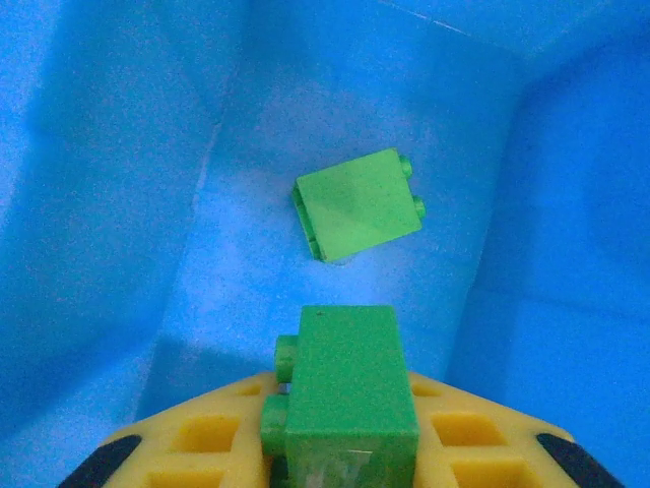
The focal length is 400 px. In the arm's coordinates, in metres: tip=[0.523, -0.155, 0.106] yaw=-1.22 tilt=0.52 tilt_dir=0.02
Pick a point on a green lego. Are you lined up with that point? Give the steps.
Green lego: at (346, 391)
Going straight down, the gripper lands at: (335, 394)
Gap right in the image ≈ -0.004 m
Gap up in the image ≈ 0.010 m
Image right, in the arm's axes = (cos(yaw), sin(yaw)) = (cos(-1.22), sin(-1.22)) = (0.344, -0.939)
Image up, in the arm's axes = (-sin(yaw), cos(yaw)) = (0.939, 0.344)
Move = gap right × image right + gap up × image up = -0.004 × (0.344, -0.939) + 0.010 × (0.939, 0.344) = (0.008, 0.007) m
Goal = tip + move = (0.523, -0.155) + (0.008, 0.007) = (0.531, -0.148) m
Distance to move = √(0.008² + 0.007²) = 0.011 m
Lined up (within 0.02 m)? 0.011 < 0.02, so yes
